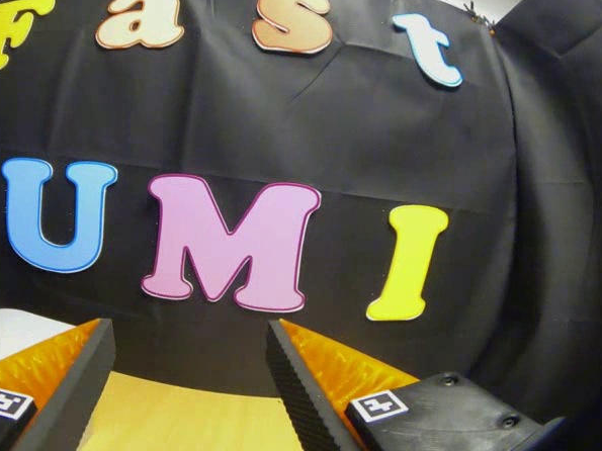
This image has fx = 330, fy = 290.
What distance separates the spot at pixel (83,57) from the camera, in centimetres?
Maybe 56.0 centimetres.

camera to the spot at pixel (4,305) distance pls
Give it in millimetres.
The spot at pixel (4,305) sits about 540 millimetres away.

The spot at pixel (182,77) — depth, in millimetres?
Looks like 637 millimetres.

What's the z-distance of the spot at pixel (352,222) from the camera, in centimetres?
It's about 70.5 centimetres away.

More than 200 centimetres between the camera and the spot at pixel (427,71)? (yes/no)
No.

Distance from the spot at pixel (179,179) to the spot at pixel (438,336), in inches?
I'd say 31.6 inches.

